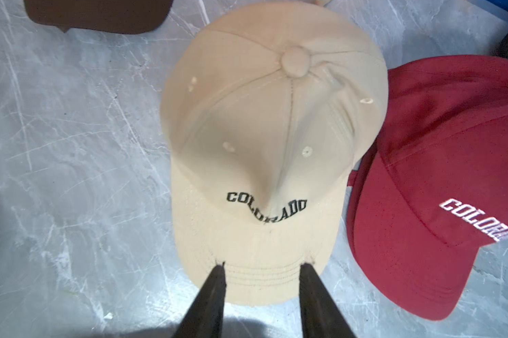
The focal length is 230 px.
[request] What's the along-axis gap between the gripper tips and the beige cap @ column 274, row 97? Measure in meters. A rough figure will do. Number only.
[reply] 0.06
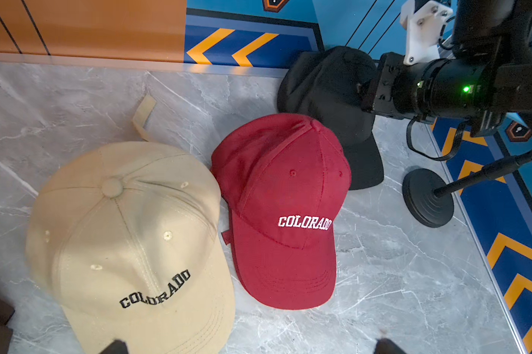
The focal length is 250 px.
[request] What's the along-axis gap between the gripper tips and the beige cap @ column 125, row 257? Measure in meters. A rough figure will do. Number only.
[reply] 0.11
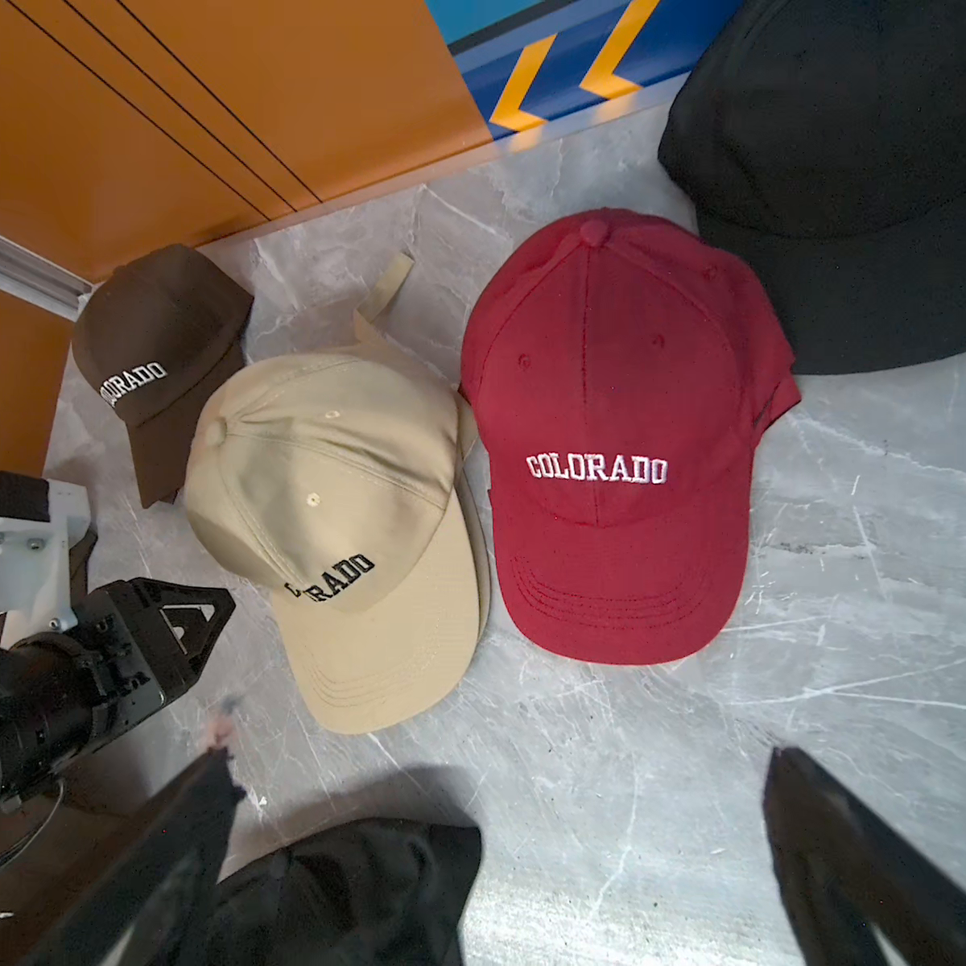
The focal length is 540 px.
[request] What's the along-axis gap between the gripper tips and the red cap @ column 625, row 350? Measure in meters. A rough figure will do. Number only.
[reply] 0.21
